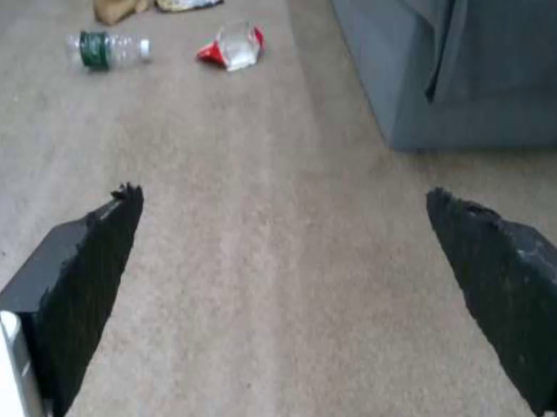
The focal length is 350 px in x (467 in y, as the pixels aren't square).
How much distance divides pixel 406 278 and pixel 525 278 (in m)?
0.38

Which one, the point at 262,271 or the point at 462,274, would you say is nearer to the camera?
the point at 462,274

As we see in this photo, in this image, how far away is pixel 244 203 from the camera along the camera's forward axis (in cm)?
52.8

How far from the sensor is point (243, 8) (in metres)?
0.99

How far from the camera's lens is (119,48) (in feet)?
2.50

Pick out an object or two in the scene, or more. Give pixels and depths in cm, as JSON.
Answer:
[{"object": "snack wrapper", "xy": [189, 2], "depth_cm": 99.7}, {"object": "red-white packet", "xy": [233, 48], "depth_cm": 77.2}, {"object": "green label", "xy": [106, 51], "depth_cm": 74.5}]

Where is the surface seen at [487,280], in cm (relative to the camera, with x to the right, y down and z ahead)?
(5.8, 1.5, 10.0)

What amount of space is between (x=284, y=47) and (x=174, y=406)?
0.67 m

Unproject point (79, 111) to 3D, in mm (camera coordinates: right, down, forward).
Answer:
(-402, -146, 670)

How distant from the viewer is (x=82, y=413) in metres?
0.34

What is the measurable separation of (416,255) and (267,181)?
0.23m

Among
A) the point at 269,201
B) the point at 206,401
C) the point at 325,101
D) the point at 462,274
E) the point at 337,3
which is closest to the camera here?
the point at 462,274

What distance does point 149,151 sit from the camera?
60.0 cm

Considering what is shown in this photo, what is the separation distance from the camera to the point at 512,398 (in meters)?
0.37

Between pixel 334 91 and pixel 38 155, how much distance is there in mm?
568

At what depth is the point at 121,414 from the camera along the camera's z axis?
0.35 m

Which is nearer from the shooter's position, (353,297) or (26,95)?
(353,297)

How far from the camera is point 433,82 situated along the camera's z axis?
445 mm
